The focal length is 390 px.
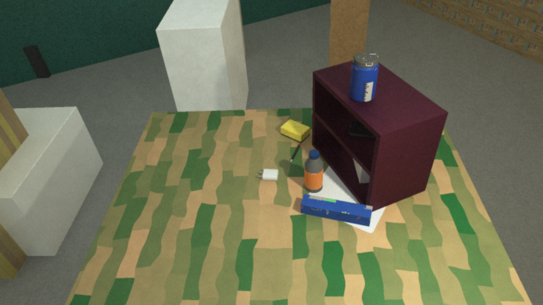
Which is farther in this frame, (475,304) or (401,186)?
(401,186)

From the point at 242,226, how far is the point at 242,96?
181.3 centimetres

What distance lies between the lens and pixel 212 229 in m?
1.11

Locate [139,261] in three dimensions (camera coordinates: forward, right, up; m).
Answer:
(1.046, -0.356, -0.295)

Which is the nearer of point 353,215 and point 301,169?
point 353,215

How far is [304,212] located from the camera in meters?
1.13

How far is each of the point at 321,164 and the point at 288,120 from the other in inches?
13.12

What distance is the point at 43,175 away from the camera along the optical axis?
200.0cm

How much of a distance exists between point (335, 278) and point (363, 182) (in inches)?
13.14

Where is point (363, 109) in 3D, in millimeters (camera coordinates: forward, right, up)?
(1013, 240, 113)

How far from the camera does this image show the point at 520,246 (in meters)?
1.96

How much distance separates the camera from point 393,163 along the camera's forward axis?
1020 mm

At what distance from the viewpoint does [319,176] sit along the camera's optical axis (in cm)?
114.9

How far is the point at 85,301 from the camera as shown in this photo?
0.97m

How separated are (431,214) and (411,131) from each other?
28.9 centimetres

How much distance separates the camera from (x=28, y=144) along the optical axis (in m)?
2.06
